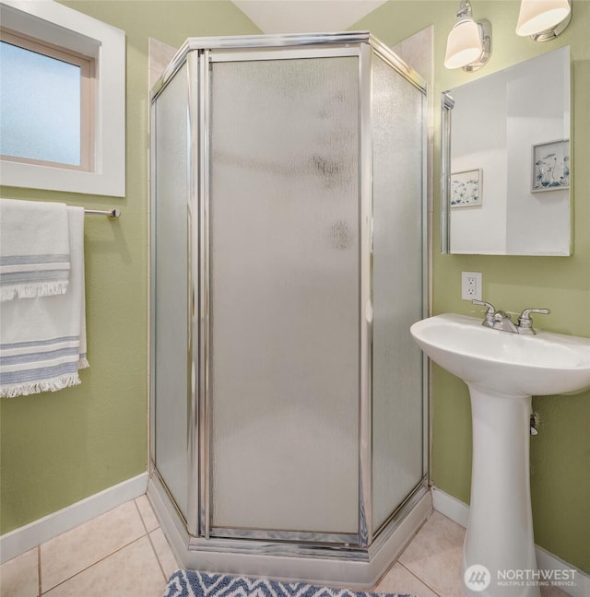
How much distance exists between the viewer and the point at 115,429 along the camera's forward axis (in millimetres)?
1658

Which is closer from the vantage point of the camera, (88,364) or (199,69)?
(199,69)

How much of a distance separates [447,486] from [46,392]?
1.84 meters

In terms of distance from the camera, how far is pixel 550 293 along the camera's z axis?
1.27 metres

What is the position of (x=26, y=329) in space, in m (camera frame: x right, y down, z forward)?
(-1.03, 0.12, 1.33)

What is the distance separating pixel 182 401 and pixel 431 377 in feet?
3.78

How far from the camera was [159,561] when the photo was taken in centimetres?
137

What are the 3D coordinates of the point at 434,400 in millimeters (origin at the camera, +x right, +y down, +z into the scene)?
(675, 493, 1678)

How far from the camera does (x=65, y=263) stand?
4.53 feet

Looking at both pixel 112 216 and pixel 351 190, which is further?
pixel 112 216

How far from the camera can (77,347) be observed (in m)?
1.45

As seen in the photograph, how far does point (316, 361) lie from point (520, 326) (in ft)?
2.49

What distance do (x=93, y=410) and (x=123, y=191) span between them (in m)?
1.02

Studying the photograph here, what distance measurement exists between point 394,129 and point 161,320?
132 cm

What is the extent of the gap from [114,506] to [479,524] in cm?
159

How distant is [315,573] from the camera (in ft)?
4.23

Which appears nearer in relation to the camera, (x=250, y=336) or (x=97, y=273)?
(x=250, y=336)

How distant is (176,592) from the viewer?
4.00ft

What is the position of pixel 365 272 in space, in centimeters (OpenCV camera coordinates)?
(26, -10, 126)

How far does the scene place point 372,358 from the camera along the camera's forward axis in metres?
1.31

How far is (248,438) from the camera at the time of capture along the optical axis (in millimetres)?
1318
